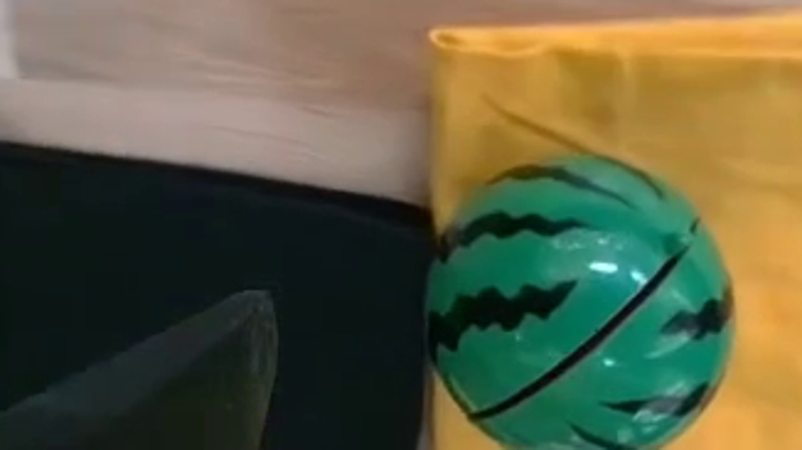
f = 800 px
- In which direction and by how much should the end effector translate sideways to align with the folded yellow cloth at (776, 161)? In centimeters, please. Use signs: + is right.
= 5.5
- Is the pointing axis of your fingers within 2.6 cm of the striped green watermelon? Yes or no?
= Yes.
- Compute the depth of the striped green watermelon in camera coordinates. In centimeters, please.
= 13.5
